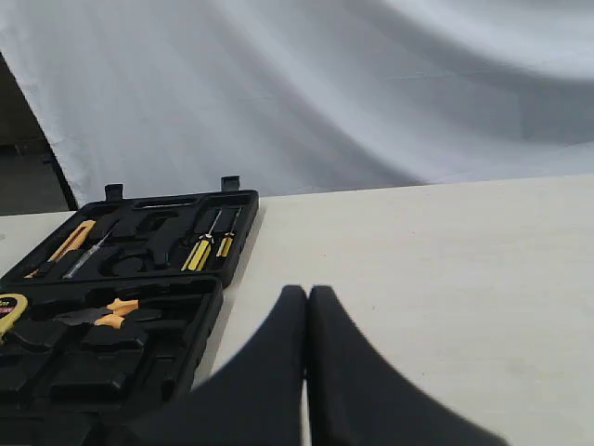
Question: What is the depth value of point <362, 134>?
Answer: 883 mm

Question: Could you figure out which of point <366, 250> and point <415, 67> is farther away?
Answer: Point <415, 67>

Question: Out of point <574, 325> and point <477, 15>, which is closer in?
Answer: Point <574, 325>

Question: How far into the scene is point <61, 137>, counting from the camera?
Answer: 1088 mm

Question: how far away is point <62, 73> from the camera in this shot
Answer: 997 mm

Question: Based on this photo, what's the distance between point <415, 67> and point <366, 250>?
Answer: 433 mm

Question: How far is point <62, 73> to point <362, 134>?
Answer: 659 mm

